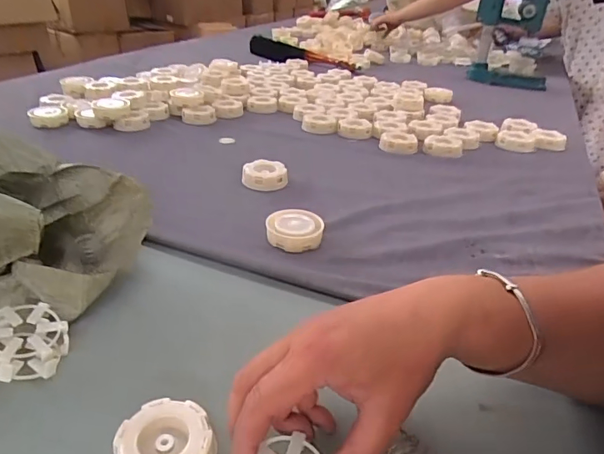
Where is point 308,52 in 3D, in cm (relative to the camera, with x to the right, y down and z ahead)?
(1.8, -47.7, 129.5)

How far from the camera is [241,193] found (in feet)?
2.06

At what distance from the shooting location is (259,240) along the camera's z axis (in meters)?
0.53

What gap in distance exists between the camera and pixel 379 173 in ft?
2.29

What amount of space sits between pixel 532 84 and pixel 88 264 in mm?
1162

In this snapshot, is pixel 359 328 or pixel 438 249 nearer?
pixel 359 328

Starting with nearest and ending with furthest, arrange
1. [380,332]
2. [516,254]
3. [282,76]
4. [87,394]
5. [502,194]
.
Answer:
[380,332] → [87,394] → [516,254] → [502,194] → [282,76]

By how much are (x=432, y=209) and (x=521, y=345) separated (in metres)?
0.32

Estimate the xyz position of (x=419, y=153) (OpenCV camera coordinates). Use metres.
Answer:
(0.189, -0.117, 0.764)

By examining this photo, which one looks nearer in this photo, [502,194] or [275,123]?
[502,194]

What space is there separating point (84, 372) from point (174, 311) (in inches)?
3.76

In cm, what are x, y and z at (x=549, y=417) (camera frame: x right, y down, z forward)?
(17.9, 13.8, 34.7)

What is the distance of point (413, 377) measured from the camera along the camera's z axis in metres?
0.28

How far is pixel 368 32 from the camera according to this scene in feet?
4.96

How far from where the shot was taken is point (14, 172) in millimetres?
430

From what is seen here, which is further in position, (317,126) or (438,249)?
(317,126)

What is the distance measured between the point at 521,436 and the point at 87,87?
32.74 inches

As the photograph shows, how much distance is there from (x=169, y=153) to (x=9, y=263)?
360 millimetres

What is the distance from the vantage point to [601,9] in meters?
1.20

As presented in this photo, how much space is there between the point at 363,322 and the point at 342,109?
2.217ft

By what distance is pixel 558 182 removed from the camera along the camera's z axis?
691mm

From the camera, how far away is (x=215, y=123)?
832 mm

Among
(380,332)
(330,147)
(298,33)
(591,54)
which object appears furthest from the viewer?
(298,33)
